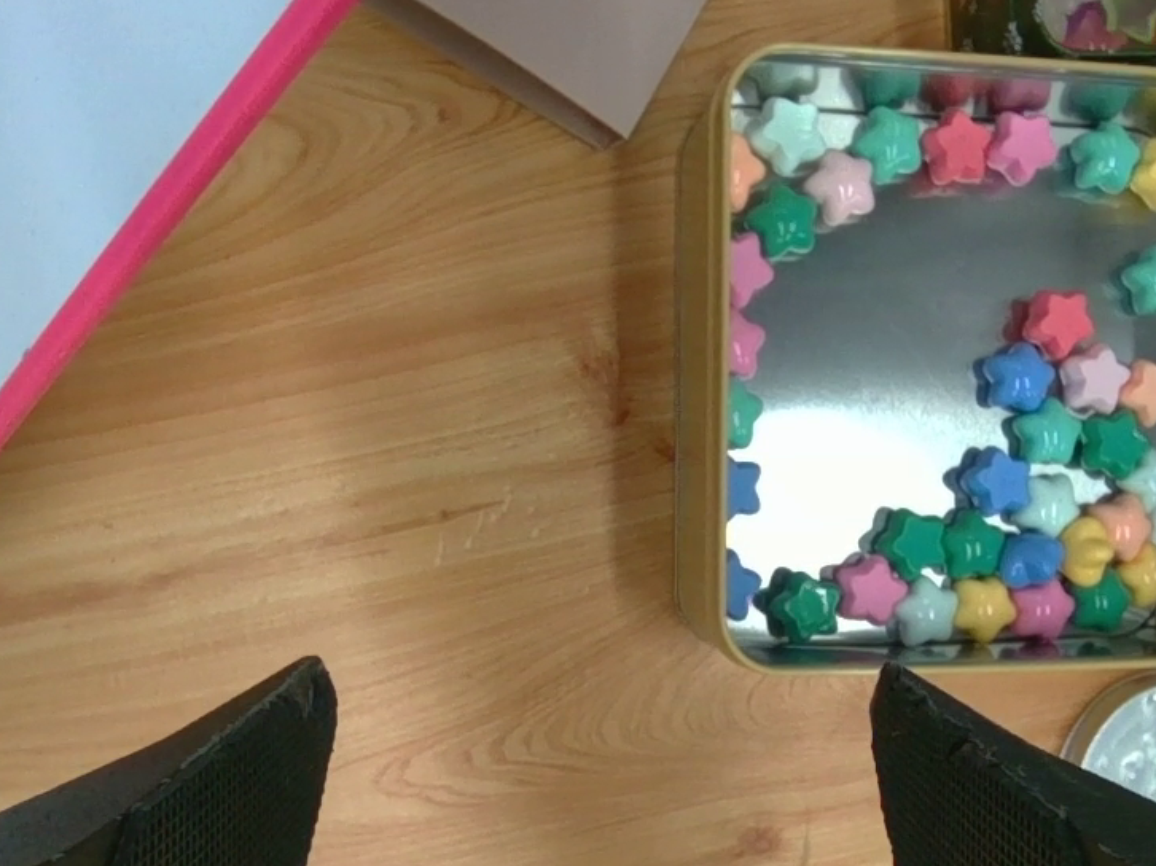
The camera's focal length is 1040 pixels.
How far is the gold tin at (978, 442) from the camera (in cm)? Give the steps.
Physical size ≈ 19.4 cm
Opposite edges: (973, 666), (988, 58)
Size in the image = √((988 - 973)² + (666 - 58)²) = 608 px
Distance from the camera = focal length · physical size / size in the image = 1040 · 19.4 / 608 = 33.2 cm
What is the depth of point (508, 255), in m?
0.339
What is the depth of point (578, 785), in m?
0.355
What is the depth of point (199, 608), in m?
0.333
